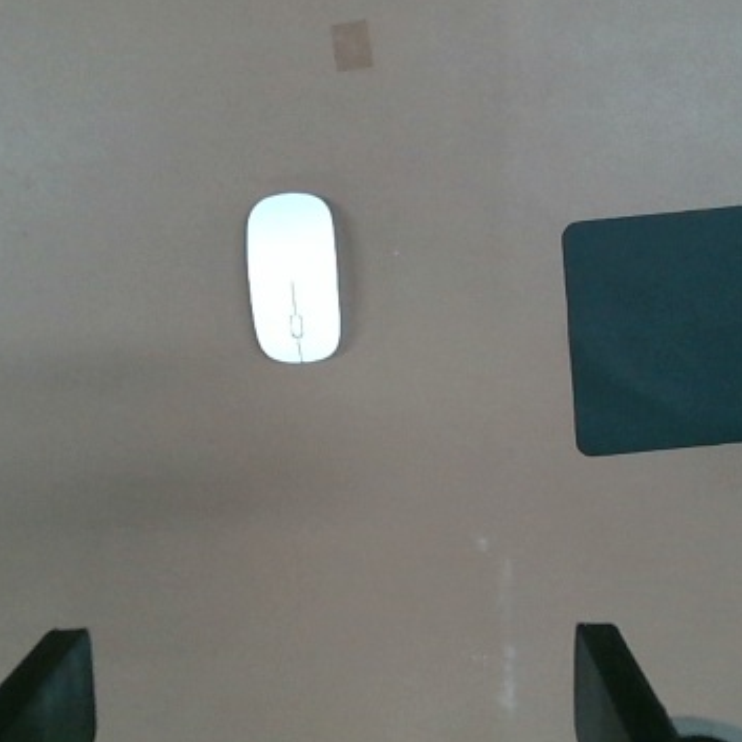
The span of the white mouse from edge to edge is 59 mm.
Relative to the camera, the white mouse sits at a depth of 537 mm.
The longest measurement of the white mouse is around 114 mm.
